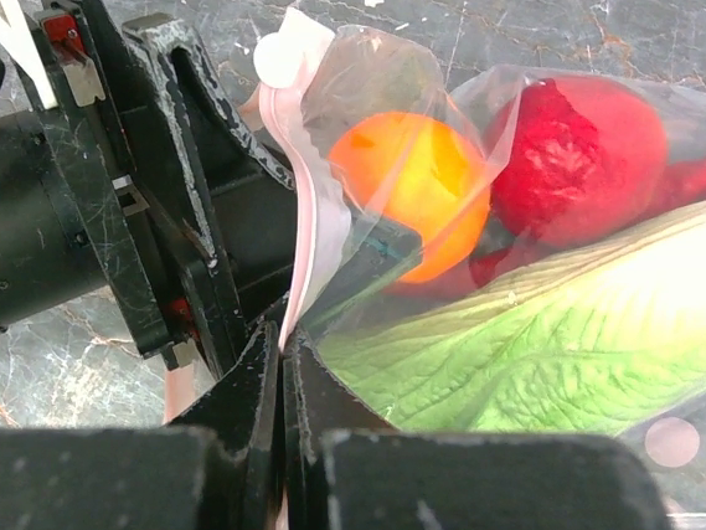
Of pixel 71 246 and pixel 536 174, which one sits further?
pixel 536 174

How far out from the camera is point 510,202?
10.56 inches

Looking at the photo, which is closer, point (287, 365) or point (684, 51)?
point (287, 365)

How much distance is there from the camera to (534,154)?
0.866ft

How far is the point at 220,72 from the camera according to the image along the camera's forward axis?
0.29 m

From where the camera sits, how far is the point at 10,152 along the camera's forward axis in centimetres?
13.1

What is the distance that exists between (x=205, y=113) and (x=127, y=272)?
0.04 m

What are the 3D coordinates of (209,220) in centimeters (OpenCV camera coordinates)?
(-3.5, -1.1, 12.5)

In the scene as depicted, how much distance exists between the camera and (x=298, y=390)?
0.311ft

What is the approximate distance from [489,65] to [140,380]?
10.05 inches

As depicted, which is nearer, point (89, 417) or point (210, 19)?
point (89, 417)

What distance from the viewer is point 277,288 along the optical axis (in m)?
0.15

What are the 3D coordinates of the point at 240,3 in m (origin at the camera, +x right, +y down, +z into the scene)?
(-0.064, -0.148, 0.297)

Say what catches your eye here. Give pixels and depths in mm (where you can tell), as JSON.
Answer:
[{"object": "pale pink zip strip", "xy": [307, 221], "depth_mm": 149}, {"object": "long white-and-green cabbage", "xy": [557, 333]}]

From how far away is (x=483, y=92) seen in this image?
0.30 m

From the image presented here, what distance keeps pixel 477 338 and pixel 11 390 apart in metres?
0.24

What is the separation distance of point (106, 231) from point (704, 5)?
347mm

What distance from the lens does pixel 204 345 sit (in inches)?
5.86
